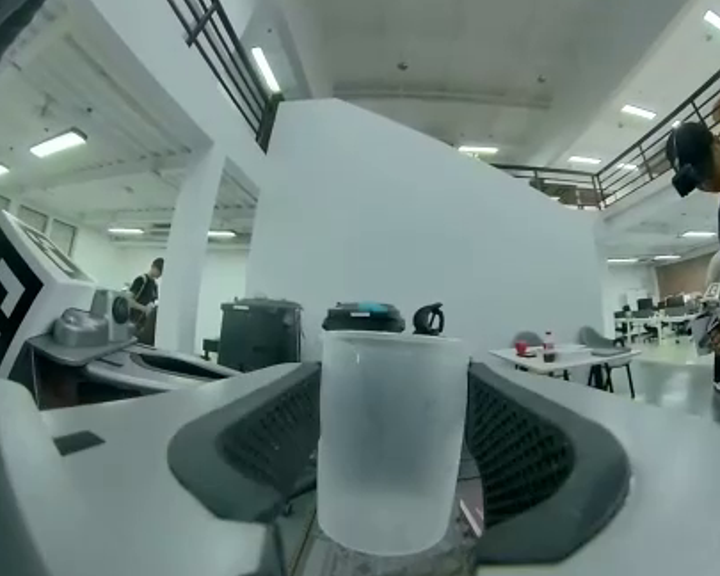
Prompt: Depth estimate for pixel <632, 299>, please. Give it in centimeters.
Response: 480.7

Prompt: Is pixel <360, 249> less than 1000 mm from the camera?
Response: No.

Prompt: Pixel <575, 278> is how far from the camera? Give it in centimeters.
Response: 247.7

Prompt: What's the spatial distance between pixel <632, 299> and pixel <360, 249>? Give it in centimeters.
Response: 703.7

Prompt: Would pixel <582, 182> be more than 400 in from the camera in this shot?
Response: No.

